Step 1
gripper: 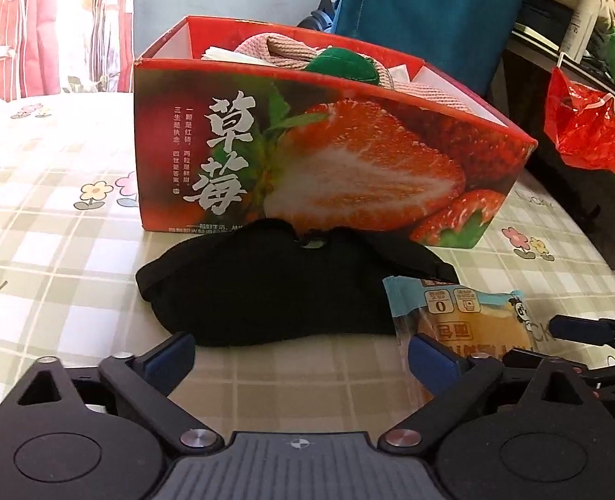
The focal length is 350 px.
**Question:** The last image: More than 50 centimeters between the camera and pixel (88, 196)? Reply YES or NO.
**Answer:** NO

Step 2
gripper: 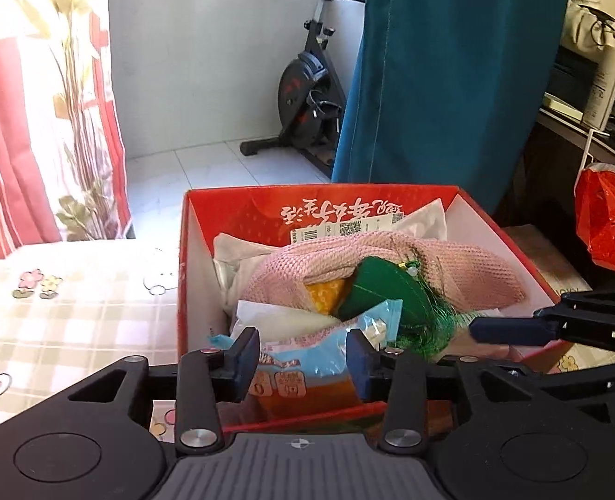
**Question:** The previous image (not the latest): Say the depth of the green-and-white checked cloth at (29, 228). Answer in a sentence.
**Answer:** The green-and-white checked cloth at (29, 228) appears at a camera distance of 20.8 centimeters.

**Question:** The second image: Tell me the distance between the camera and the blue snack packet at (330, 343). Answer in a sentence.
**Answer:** In camera coordinates, the blue snack packet at (330, 343) has a depth of 20.8 centimeters.

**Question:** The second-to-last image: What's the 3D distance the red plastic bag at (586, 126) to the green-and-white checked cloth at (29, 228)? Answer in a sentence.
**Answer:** The distance of the red plastic bag at (586, 126) from the green-and-white checked cloth at (29, 228) is about 63.6 centimeters.

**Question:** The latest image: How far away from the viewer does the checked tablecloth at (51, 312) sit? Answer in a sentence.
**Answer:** The checked tablecloth at (51, 312) appears at a camera distance of 31.7 centimeters.

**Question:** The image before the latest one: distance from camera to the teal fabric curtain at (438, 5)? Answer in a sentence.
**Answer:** The estimated depth of the teal fabric curtain at (438, 5) from the camera is 39.2 centimeters.

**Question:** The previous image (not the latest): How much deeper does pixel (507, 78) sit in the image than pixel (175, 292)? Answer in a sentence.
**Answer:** From the camera, pixel (507, 78) is more distant than pixel (175, 292) by 43.2 centimeters.

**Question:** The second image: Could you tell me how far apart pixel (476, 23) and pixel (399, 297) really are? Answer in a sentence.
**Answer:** The real-world distance between pixel (476, 23) and pixel (399, 297) is approximately 34.3 centimeters.

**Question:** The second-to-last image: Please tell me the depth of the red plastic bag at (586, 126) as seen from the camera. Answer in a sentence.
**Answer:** Relative to the camera, the red plastic bag at (586, 126) sits at a depth of 33.9 centimeters.

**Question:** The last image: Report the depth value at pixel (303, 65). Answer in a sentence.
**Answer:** Along the camera's viewing axis, pixel (303, 65) is 149.4 centimeters out.

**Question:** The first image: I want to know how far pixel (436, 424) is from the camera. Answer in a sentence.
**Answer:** From the lens, pixel (436, 424) is about 6.2 centimeters away.

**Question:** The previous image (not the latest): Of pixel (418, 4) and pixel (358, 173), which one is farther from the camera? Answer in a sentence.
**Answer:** Between pixel (358, 173) and pixel (418, 4), the one lying at greater depth is pixel (418, 4).

